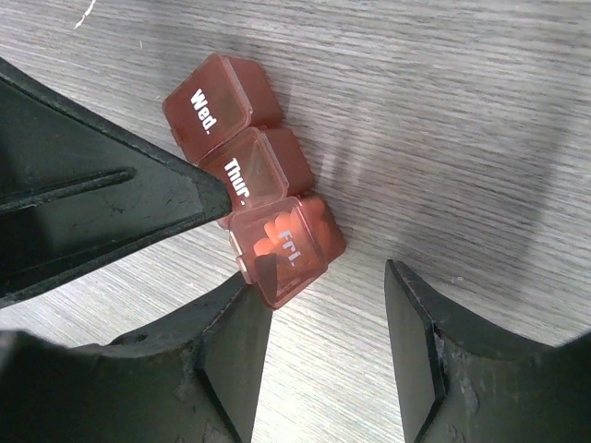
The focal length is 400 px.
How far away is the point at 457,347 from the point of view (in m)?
0.07

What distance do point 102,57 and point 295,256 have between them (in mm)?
154

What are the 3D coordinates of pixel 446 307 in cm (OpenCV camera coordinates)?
(3.6, 2.1, 9.3)

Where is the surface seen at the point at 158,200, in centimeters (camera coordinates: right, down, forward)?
(-4.5, -0.7, 13.8)

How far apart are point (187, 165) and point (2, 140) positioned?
5.0 centimetres

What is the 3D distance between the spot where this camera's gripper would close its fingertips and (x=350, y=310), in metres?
0.03

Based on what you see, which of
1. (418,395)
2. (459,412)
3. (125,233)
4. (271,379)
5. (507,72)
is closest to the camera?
(459,412)

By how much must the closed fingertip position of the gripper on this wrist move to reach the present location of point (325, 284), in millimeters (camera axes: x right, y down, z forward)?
(1, 10, 21)

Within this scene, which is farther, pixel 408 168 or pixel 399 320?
pixel 408 168

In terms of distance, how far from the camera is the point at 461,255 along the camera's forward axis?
13.4 centimetres

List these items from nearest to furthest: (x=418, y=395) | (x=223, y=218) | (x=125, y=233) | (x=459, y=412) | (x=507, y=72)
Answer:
(x=459, y=412), (x=418, y=395), (x=507, y=72), (x=125, y=233), (x=223, y=218)

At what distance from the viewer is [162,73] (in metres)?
0.19

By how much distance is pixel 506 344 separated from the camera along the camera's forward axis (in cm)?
6.8

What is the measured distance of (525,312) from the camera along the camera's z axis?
126 mm

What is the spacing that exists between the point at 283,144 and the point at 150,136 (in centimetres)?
9.1

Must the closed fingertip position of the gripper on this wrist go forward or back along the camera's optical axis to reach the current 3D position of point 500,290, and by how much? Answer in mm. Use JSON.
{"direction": "back", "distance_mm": 20}

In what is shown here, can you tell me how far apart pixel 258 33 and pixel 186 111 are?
0.04 m

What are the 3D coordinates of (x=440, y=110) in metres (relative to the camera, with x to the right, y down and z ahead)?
(0.047, -0.036, 0.126)

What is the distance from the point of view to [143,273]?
24.2 centimetres

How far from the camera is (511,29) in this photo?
109 mm

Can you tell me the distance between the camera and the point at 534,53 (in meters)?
0.11

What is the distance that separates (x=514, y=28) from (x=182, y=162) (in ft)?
0.37

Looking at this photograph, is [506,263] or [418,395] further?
[506,263]

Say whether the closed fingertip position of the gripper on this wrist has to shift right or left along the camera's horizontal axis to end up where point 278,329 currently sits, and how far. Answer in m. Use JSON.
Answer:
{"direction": "left", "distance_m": 0.020}

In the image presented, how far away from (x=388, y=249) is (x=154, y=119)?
13.1cm

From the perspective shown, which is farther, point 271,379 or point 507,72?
point 271,379

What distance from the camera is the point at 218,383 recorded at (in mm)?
82
